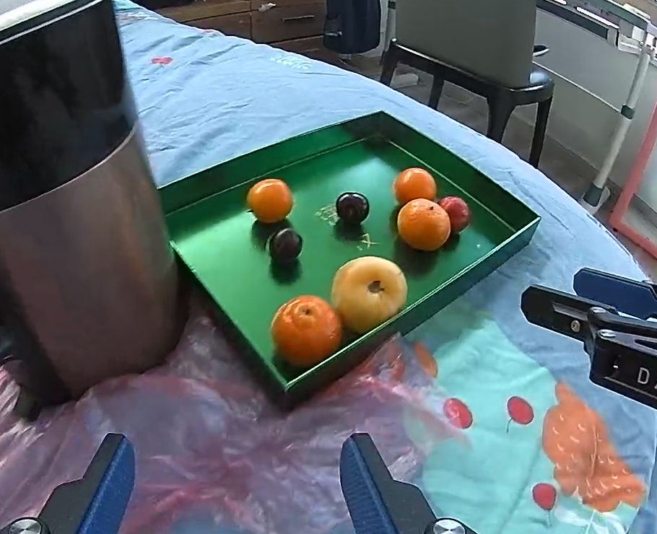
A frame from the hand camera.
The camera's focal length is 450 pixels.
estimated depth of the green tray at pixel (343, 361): 26.7 centimetres
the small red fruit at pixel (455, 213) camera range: 38.1 centimetres
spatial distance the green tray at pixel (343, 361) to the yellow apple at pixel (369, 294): 4.8 centimetres
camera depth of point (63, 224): 17.5 centimetres
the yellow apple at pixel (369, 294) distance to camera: 28.8 centimetres
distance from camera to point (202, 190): 39.3 centimetres
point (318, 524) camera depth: 20.6 centimetres
